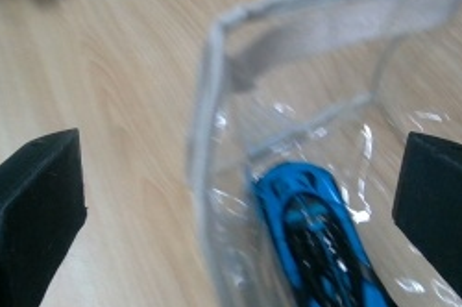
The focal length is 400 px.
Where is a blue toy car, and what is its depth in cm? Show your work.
Location: (324, 254)
Edges: (286, 278), (359, 241)
Apparent span = sqrt((359 - 286)^2 + (278 - 241)^2) = 82 px
Physical span: about 6.1 cm
Distance = focal length * physical span / apparent span = 400 * 6.1 / 82 = 29.8 cm
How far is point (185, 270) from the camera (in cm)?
31.9
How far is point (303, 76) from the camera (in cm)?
40.4
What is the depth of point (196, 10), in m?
0.452
